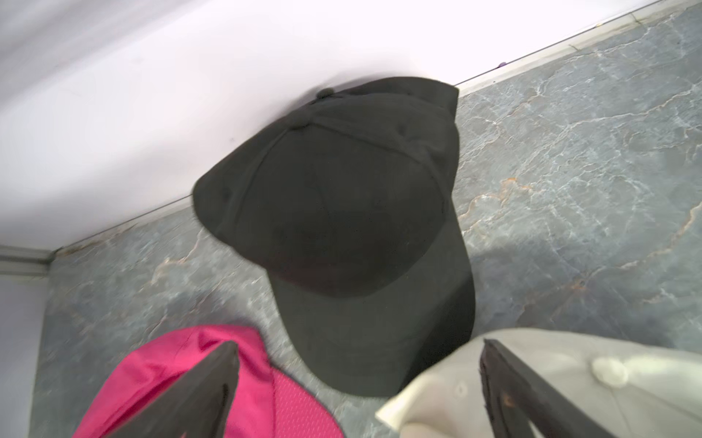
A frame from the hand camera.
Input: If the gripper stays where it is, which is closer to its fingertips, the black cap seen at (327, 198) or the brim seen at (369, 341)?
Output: black cap
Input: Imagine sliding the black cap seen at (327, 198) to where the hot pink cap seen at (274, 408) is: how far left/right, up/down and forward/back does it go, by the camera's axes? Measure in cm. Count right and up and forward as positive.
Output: -6.0, -18.2, +8.6
